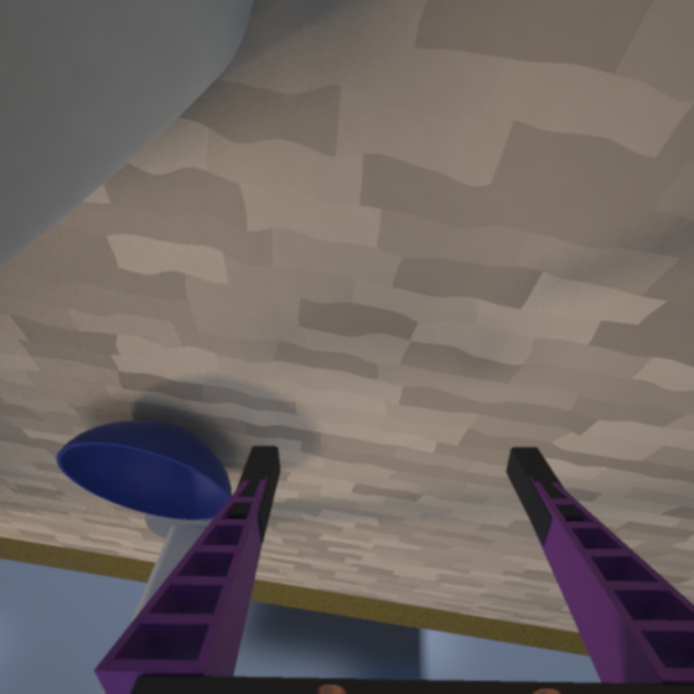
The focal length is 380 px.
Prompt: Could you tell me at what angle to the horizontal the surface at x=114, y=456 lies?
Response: 42 deg

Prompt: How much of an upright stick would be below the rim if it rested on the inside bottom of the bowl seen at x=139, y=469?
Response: 3.1 cm

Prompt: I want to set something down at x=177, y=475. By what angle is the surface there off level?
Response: 38 deg

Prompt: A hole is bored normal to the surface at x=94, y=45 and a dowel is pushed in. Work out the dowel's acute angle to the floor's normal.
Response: 88 deg

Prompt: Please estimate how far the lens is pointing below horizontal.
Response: 44 deg

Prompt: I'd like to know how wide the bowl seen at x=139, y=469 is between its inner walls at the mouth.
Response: 9.6 cm

